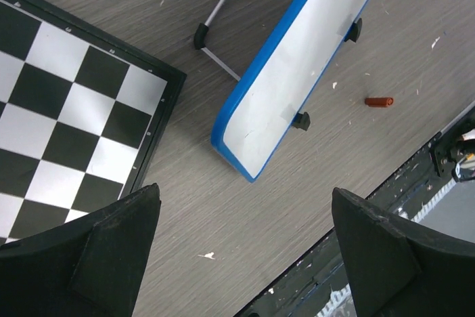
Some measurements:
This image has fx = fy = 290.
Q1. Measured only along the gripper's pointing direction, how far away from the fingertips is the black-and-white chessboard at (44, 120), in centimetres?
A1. 9.6 cm

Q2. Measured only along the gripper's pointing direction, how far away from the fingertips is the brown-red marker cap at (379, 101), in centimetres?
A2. 24.3 cm

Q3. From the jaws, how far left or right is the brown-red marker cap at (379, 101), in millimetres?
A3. 187 mm right

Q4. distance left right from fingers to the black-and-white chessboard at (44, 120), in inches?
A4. 6.7 in left

